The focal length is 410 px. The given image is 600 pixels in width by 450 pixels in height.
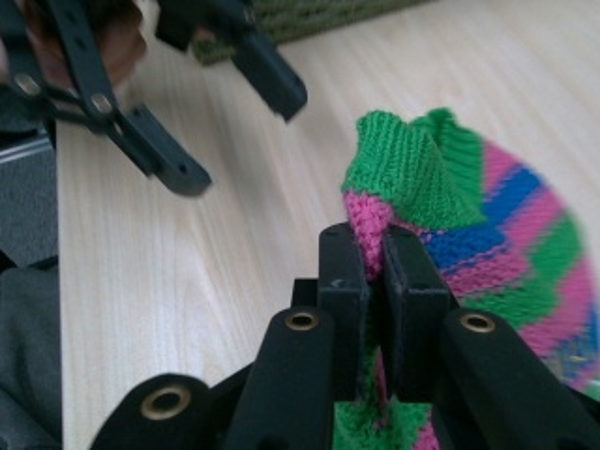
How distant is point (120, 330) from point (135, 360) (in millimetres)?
19

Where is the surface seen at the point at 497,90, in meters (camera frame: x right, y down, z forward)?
(0.128, -0.086, 0.255)

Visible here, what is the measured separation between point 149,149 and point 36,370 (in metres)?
0.254

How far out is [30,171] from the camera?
123.4 cm

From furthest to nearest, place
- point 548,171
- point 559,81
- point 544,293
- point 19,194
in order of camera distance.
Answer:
1. point 19,194
2. point 559,81
3. point 548,171
4. point 544,293

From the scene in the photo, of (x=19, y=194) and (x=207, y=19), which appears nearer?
(x=207, y=19)

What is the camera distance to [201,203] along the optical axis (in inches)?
9.65

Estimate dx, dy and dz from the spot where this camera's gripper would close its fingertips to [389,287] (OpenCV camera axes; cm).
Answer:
(0.3, 0.5, -2.7)

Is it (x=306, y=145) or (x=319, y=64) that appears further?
(x=319, y=64)

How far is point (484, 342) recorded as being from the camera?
0.064 m

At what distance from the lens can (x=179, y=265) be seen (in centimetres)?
22.7

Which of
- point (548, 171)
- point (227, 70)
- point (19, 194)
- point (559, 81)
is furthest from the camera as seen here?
point (19, 194)

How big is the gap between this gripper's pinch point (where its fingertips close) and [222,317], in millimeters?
118

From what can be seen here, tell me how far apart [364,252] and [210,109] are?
0.217 metres

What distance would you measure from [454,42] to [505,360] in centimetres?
28.0

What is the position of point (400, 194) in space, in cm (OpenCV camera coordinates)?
(3.0, -0.9, 12.1)

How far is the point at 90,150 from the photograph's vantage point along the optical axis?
280 millimetres

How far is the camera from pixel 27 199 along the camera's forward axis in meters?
1.182

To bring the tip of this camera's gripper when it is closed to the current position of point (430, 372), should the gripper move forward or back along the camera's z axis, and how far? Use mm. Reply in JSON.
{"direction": "back", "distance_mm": 35}

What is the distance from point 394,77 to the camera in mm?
273

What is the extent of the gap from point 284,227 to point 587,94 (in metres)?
0.206

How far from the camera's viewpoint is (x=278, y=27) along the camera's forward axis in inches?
11.45

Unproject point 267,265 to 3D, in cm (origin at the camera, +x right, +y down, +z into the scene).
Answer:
(-1.7, 2.2, 21.9)

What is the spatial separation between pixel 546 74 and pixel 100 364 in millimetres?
313

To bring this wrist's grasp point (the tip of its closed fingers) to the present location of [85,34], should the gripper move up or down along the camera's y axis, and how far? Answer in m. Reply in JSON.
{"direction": "up", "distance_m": 0.082}

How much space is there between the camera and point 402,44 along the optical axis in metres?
0.288

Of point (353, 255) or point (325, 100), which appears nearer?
point (353, 255)
